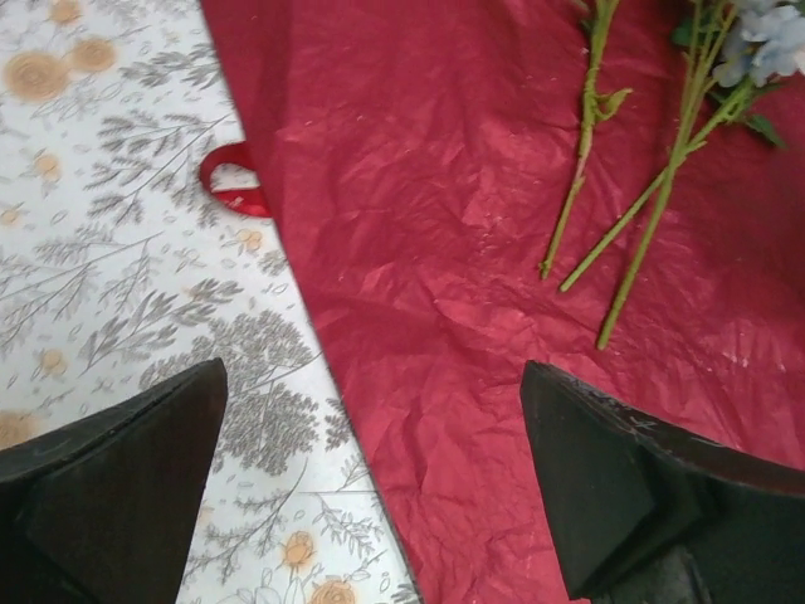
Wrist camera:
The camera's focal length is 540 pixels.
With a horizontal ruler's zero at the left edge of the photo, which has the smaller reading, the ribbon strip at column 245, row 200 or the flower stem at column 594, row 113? the ribbon strip
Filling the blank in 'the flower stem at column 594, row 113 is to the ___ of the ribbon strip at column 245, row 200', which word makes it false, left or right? left
